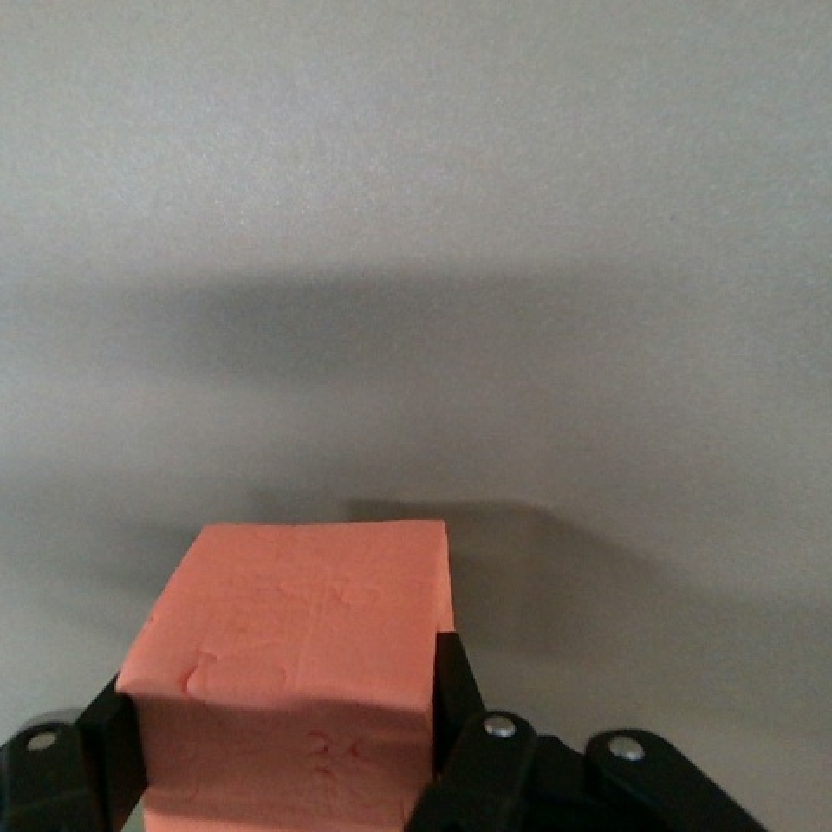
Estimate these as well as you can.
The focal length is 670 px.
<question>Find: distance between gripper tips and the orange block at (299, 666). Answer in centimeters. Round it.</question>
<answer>Estimated at 4 cm.</answer>
